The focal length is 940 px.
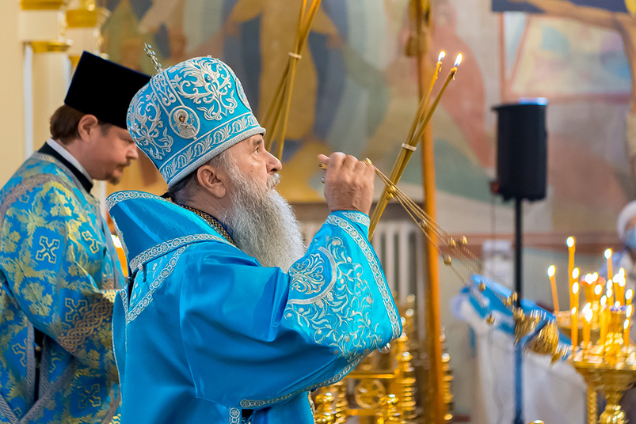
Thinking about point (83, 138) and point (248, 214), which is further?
point (83, 138)

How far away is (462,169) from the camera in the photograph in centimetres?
644

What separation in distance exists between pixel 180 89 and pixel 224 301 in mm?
449

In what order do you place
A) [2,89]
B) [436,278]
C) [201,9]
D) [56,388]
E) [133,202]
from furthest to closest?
[201,9] → [436,278] → [2,89] → [56,388] → [133,202]

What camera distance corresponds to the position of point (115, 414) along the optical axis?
2755mm

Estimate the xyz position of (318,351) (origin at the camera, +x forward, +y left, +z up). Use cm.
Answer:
(161, 0, -24)

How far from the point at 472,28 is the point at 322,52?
3.41 ft

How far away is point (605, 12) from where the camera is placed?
21.1 ft

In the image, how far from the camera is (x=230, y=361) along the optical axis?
1.64m

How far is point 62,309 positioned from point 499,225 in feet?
14.2

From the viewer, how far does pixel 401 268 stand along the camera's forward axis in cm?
640

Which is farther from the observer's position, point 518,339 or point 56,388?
point 518,339

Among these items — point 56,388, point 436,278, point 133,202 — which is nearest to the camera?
point 133,202

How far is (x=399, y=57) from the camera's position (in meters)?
6.37

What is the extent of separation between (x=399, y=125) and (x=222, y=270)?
4832 millimetres

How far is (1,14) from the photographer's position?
4.03m

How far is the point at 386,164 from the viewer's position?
6347mm

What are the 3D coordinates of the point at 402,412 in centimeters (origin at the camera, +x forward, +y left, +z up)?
(368, -33, -78)

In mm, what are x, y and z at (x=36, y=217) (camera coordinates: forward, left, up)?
(2643, 792, -14)

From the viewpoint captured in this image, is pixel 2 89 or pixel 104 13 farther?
pixel 104 13

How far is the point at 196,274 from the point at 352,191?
325 mm

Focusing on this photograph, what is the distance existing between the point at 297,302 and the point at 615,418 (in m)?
2.18

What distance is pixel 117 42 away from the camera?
6.32 metres
